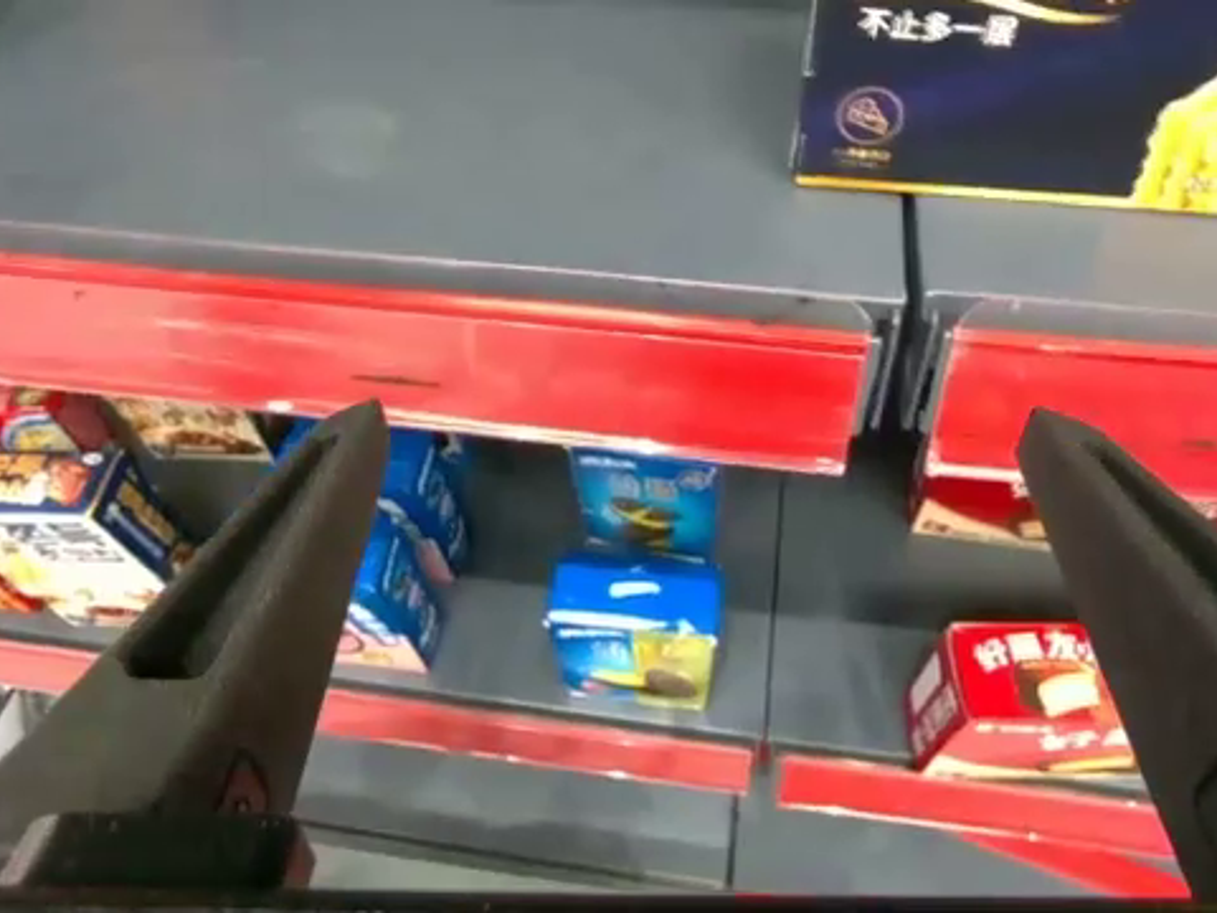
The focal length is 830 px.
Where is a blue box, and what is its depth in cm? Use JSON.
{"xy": [635, 607], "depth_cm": 47.6}
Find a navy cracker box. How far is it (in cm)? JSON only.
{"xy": [1192, 105], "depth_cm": 19.5}
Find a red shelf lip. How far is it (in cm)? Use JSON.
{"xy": [376, 718], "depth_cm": 59.4}
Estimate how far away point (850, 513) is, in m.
0.646
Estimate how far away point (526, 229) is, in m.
0.225
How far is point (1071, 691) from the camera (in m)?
0.448
